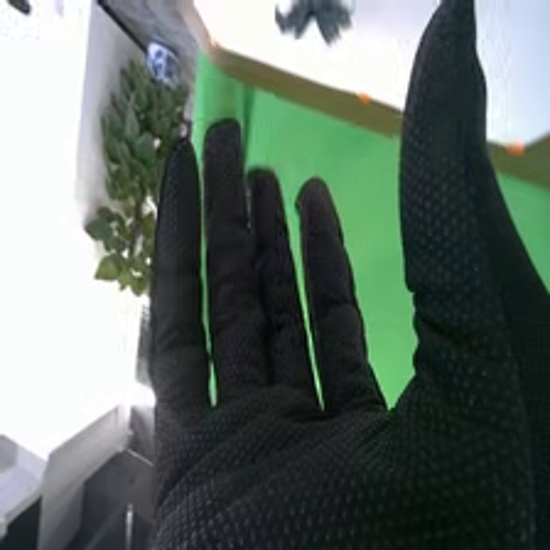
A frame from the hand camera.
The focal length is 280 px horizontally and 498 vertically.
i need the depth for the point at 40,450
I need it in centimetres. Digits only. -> 244.3
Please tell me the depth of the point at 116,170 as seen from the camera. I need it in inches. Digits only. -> 101.7
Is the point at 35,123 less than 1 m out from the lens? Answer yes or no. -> No.
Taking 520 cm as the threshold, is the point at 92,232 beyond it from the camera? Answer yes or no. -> No.
